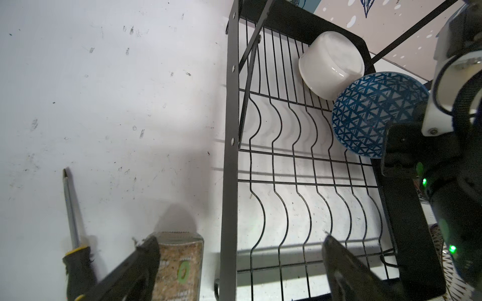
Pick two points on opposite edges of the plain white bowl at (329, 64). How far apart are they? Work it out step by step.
True size ≈ 10.9 cm
Edges: (306, 84), (353, 45)
Size in pixels = √((353 − 306)² + (84 − 45)²) = 61 px
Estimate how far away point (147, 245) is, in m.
0.085
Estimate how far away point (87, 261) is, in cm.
15.1
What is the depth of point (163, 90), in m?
0.236
